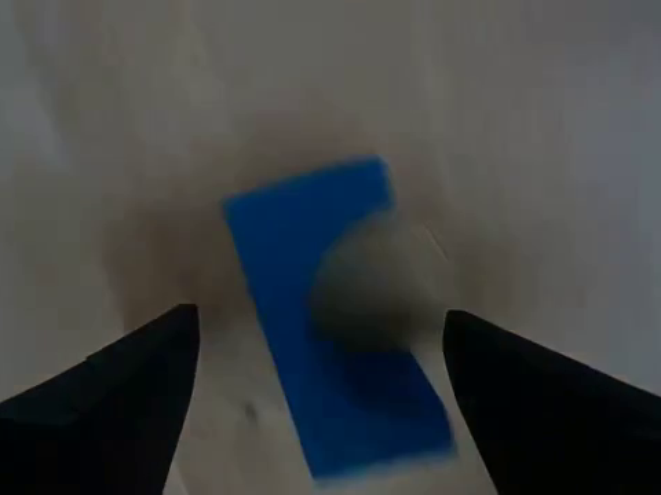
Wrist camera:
- Could you work out the full three-part move from my fingertips to the blue block? Answer in a sentence.
- I'd say 0.8 centimeters right, 1.0 centimeters down and 1.9 centimeters back.
